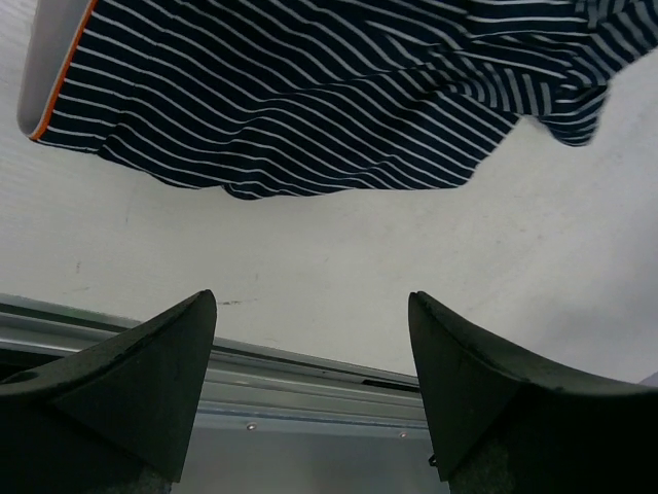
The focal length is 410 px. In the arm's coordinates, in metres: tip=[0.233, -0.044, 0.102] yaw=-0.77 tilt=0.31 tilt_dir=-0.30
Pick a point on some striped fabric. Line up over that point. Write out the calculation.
Striped fabric: pixel (259, 98)
Where the gripper would land: (277, 187)
Gap right in the image ≈ -0.004 m
Gap up in the image ≈ 0.047 m
Image right, in the arm's axes = (cos(yaw), sin(yaw)) = (cos(-0.77), sin(-0.77)) = (0.718, -0.696)
Image up, in the arm's axes = (-sin(yaw), cos(yaw)) = (0.696, 0.718)
Move = gap right * image right + gap up * image up = -0.004 * (0.718, -0.696) + 0.047 * (0.696, 0.718) = (0.030, 0.037) m
New position = tip + move = (0.233, -0.044) + (0.030, 0.037) = (0.263, -0.007) m
Distance to move = sqrt(0.030^2 + 0.037^2) = 0.048 m
Lined up before the move (within 0.02 m)? 0.048 >= 0.02, so no
